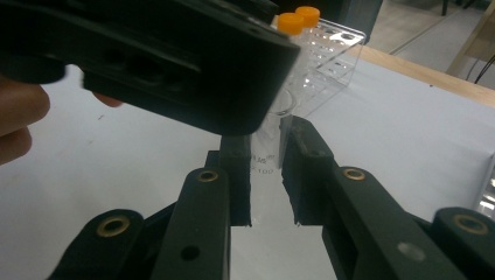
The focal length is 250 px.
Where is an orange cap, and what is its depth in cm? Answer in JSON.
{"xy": [291, 20], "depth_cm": 20.2}
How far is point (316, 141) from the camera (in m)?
0.083
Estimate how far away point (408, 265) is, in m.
0.044
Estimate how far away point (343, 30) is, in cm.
31.6
